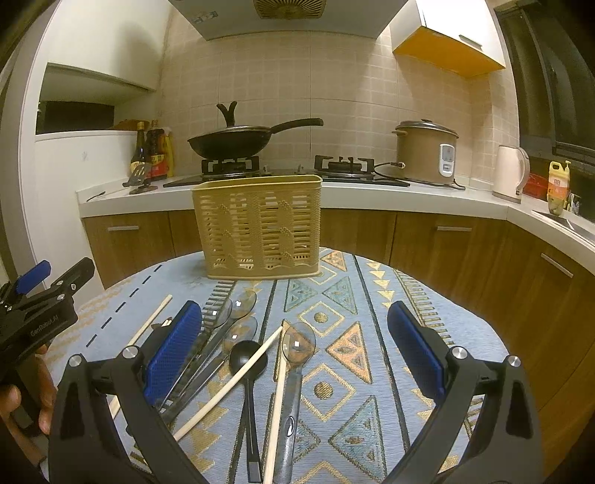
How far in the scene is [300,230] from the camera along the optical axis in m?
0.323

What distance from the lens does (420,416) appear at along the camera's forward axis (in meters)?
0.130

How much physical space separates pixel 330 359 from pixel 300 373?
0.034 metres

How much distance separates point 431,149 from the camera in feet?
2.225

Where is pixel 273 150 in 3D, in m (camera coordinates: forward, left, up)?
(1.022, 0.110, 0.435)

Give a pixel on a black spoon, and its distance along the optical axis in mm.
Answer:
(244, 357), 195 mm

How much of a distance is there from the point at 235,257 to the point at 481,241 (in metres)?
0.730

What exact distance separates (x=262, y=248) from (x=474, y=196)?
2.247ft

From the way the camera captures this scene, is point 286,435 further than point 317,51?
No

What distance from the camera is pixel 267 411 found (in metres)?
0.153

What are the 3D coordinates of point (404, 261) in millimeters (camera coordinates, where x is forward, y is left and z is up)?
(595, -303, -54)

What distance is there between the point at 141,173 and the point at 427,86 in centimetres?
135.0

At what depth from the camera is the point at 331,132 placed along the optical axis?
38.92 inches

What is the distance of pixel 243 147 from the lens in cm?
69.6

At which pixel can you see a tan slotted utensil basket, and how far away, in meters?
[260, 227], 0.314 meters

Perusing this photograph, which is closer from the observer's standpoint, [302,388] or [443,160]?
[302,388]

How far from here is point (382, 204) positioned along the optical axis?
512mm

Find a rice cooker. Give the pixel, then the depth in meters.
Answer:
(426, 153), 0.695 meters

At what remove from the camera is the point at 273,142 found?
100.7cm

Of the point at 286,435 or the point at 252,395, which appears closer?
the point at 286,435

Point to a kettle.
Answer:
[511,173]
